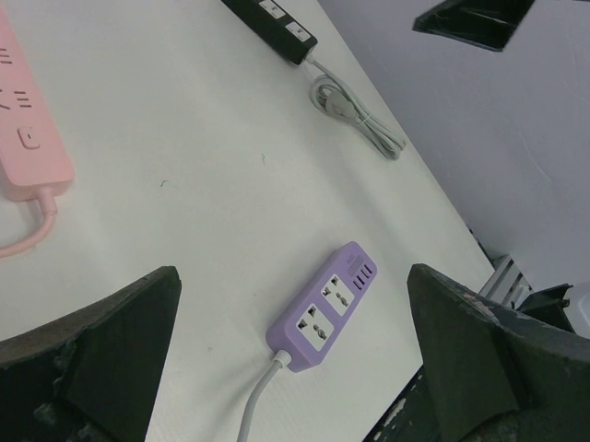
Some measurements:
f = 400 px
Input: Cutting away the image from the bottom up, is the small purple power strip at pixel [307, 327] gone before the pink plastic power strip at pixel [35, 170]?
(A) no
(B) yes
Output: B
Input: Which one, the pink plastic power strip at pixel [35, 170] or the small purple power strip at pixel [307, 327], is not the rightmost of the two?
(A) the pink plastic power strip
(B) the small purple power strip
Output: A
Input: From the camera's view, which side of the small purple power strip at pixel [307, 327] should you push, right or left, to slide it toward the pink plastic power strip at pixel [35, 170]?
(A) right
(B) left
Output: A
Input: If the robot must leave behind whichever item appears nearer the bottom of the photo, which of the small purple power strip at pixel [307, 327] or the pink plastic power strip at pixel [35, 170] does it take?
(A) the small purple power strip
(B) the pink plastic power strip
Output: B
